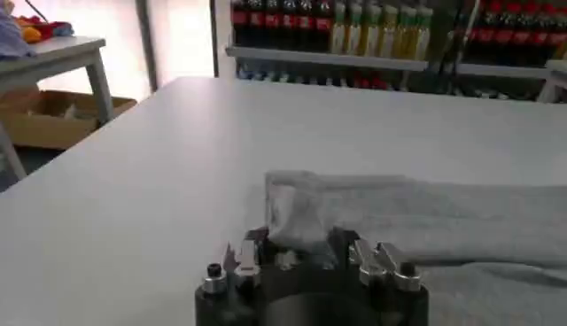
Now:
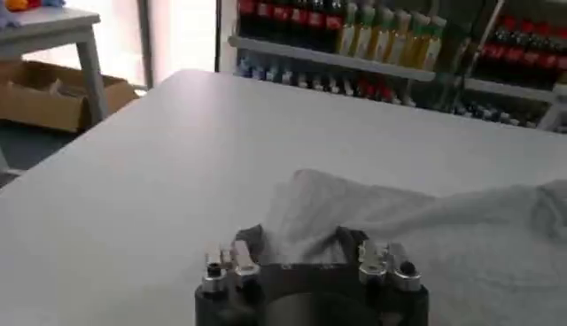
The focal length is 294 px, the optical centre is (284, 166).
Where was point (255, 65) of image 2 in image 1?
[253, 73]
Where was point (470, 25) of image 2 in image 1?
[456, 12]
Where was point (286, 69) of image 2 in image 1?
[283, 73]
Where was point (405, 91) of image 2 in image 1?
[400, 84]
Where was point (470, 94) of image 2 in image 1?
[465, 79]
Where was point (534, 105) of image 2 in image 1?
[532, 84]
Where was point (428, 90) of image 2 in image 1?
[423, 80]
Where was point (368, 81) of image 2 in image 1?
[363, 77]
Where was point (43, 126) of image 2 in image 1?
[61, 148]
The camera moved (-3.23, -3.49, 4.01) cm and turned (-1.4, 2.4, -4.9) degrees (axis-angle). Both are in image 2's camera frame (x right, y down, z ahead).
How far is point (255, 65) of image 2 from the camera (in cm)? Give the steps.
Match in image 1: (253, 73)
Lens distortion: small
Corrected for the turn = (253, 73) rotated by (1.4, -2.4, 4.9) degrees = (249, 62)
Disparity in x = 249 - 255 = -6 px, too small to triangulate
Estimated depth: about 128.5 cm
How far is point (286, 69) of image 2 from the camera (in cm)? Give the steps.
Match in image 1: (283, 73)
Lens distortion: small
Corrected for the turn = (283, 73) rotated by (1.4, -2.4, 4.9) degrees = (279, 65)
Disparity in x = 279 - 286 = -7 px, too small to triangulate
Estimated depth: about 128.6 cm
